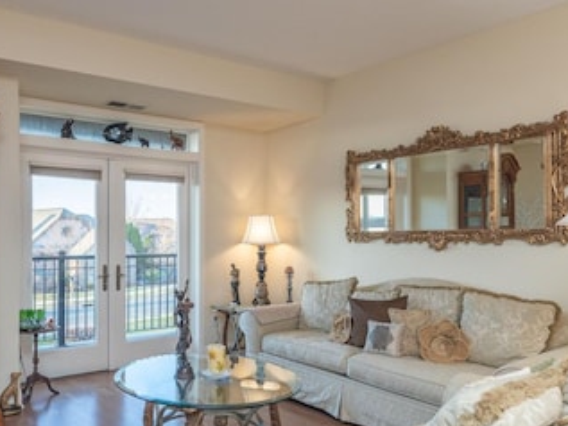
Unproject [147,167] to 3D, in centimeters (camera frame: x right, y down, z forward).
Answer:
(-132, -44, 482)

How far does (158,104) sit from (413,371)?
291cm

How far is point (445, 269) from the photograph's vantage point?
4226 mm

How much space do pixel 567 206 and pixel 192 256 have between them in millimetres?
3041

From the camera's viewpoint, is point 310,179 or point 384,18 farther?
point 310,179

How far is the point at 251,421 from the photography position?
3003 millimetres

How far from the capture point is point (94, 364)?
4419mm

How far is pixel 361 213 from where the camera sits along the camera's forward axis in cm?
476

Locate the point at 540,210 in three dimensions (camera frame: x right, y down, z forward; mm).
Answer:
(1617, 3, 3798)

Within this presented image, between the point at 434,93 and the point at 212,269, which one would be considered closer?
the point at 434,93

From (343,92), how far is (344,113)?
0.20m

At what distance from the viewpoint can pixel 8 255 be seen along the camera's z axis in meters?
3.37

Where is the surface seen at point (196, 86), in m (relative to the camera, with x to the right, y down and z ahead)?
(-0.72, -1.00, 4.14)

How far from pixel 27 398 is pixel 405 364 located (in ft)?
8.88

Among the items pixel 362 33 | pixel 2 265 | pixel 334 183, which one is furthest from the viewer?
pixel 334 183

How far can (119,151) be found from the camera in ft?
15.0

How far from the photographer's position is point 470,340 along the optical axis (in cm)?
358

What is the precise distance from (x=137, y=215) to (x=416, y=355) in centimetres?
272

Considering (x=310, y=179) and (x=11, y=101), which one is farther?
(x=310, y=179)

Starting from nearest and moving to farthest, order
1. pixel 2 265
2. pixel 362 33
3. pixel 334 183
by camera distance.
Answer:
pixel 2 265 < pixel 362 33 < pixel 334 183

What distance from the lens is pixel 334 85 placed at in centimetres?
507

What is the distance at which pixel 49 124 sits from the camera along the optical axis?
4191 millimetres

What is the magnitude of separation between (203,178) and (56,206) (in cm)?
150
